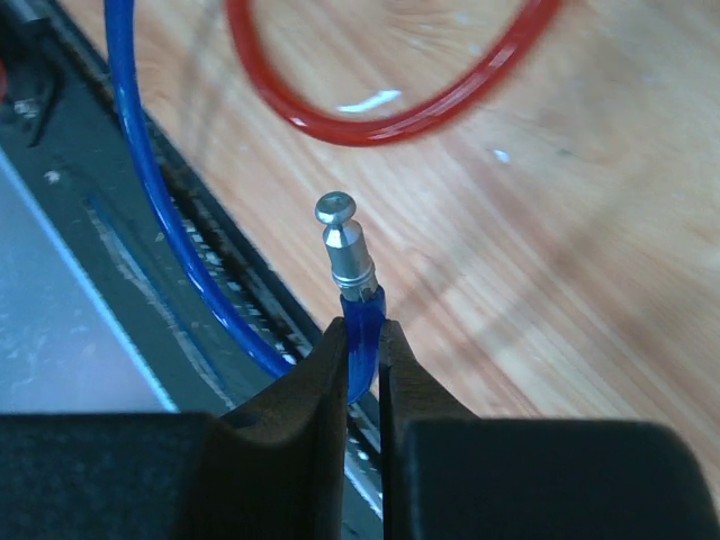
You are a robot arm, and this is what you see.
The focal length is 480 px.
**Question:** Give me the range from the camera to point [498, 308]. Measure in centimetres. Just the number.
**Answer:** 21.9

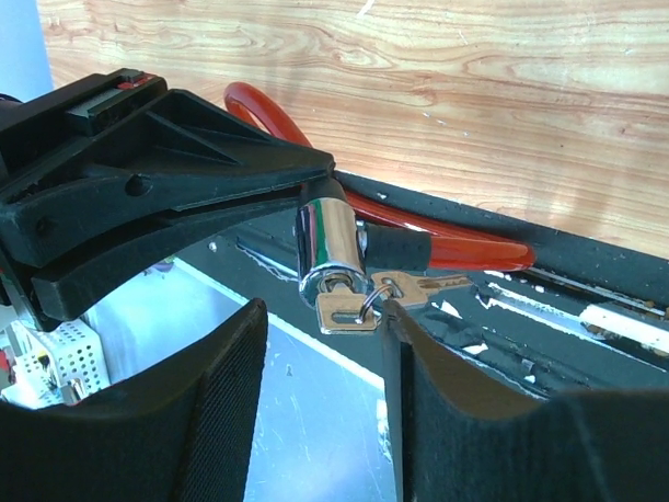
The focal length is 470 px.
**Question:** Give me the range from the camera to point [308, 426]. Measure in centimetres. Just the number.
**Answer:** 44.8

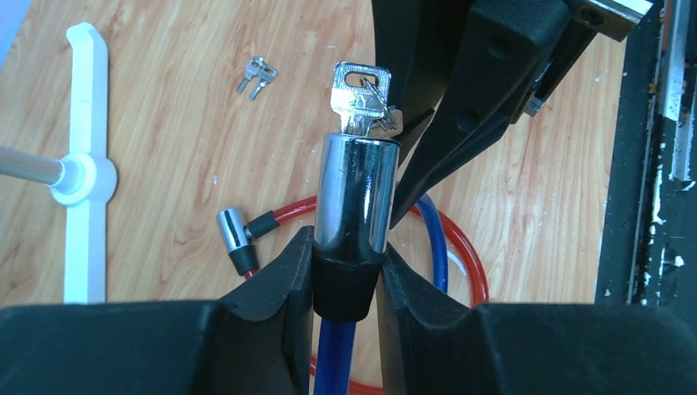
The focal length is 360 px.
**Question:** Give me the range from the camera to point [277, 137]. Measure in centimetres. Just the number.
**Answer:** 35.4

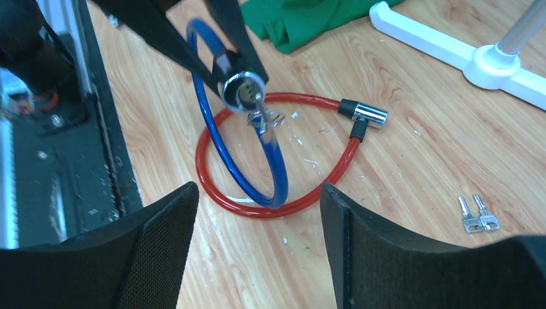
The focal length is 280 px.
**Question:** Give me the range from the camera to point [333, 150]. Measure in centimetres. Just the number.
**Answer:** 35.3

